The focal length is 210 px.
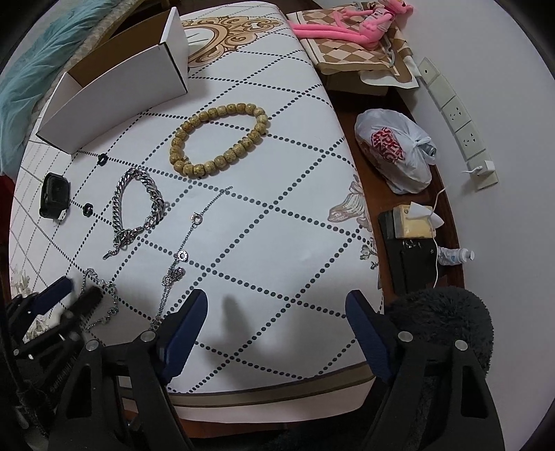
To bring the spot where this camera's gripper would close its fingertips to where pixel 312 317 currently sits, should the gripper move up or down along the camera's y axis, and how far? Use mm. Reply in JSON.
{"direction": "down", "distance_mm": 21}

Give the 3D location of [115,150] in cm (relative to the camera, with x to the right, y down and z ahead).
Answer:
(-16.4, -8.7, 16.0)

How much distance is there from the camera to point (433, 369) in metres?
0.052

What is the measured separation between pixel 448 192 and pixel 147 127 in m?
0.774

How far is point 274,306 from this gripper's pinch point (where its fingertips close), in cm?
1.9

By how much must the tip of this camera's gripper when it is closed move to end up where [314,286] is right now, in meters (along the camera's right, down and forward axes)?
(0.026, -0.002, 0.016)

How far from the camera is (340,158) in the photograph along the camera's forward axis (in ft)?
0.517

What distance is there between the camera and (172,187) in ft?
0.506

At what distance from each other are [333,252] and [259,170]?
0.266 ft

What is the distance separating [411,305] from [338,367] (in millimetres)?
101

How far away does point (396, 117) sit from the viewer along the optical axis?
0.507m

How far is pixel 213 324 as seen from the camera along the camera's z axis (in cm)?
14.1

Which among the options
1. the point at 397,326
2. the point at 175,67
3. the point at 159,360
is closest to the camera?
the point at 159,360

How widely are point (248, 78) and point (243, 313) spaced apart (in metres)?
0.216

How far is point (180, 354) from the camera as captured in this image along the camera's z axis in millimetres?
70

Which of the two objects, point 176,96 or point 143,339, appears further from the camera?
point 176,96

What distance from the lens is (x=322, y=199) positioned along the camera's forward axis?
15.3 cm

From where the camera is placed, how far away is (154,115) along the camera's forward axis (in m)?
0.165

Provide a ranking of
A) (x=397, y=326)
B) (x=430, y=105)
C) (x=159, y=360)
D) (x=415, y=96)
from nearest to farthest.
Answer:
(x=159, y=360) < (x=397, y=326) < (x=430, y=105) < (x=415, y=96)

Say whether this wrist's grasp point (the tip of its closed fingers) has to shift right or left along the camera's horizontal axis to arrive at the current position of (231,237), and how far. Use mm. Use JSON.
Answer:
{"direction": "left", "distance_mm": 33}

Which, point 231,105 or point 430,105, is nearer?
point 231,105

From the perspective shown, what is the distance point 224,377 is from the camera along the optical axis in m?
0.135

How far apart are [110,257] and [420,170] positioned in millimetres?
682

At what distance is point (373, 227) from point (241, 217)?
548 millimetres

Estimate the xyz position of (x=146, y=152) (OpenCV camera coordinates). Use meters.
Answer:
(-0.119, -0.076, 0.159)

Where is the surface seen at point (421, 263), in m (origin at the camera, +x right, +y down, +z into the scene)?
(0.451, 0.085, 0.547)

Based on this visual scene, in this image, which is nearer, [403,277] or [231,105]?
[231,105]
